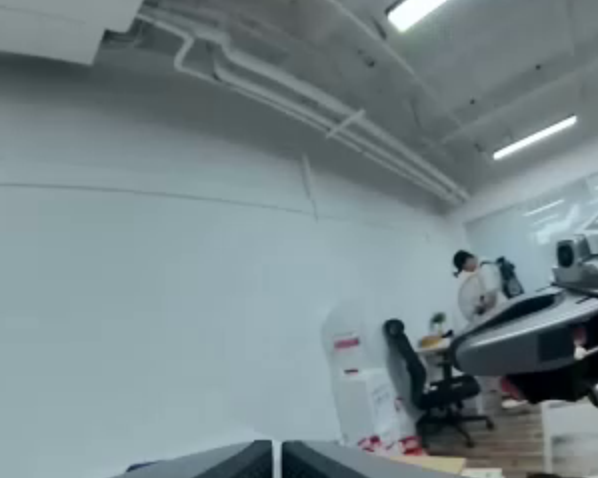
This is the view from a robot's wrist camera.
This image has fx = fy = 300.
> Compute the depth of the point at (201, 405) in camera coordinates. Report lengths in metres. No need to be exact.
It's about 1.30 m away.
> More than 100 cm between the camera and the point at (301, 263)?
yes
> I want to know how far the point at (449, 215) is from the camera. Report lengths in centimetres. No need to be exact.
About 524 cm.
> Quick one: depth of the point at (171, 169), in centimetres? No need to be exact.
The depth is 175 cm.
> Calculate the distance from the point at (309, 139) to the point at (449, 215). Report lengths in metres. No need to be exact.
Close to 3.45 m.
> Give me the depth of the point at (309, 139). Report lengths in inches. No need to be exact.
About 118 in.
